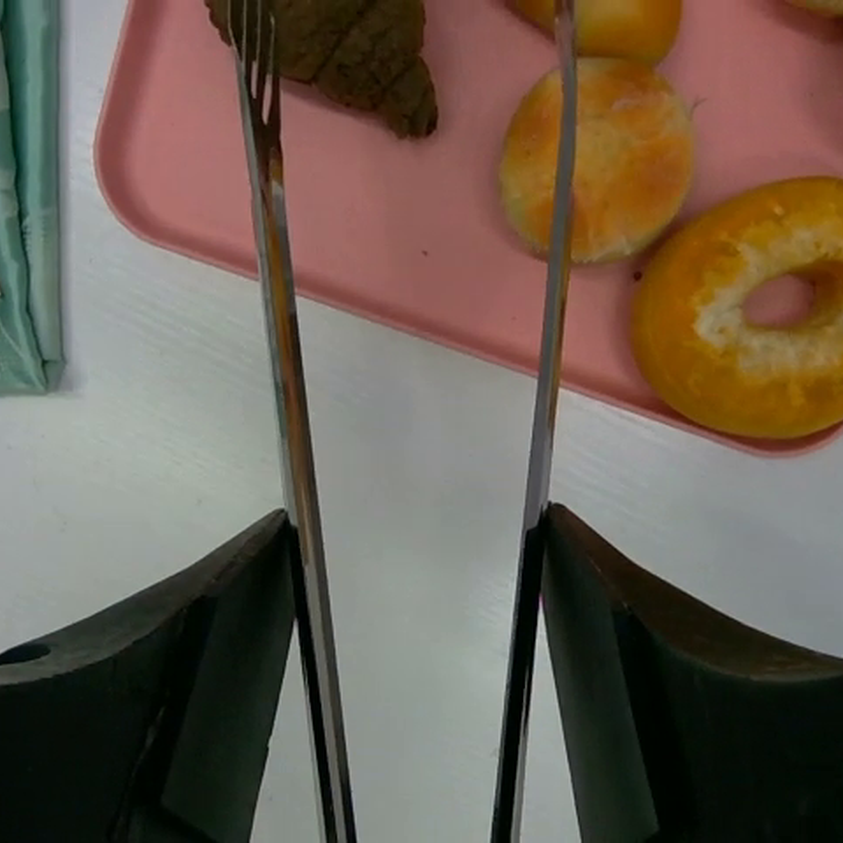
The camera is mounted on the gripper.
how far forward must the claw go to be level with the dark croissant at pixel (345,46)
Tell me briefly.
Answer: Looks like 0.161m.
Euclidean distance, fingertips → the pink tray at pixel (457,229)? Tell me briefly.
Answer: 0.150m in a straight line.
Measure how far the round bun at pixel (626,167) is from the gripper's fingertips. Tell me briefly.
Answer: 0.142m from the fingertips.
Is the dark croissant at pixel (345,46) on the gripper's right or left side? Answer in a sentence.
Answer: I'd say left.
